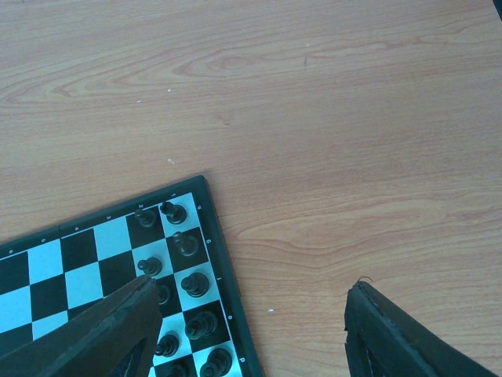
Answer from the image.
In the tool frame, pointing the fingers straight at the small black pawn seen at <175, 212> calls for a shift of 6.8 cm to the left and 6.0 cm down.
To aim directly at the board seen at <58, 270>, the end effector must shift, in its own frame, down.
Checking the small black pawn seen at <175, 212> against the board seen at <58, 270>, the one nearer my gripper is the small black pawn.
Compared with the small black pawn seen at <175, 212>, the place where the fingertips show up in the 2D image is lower.
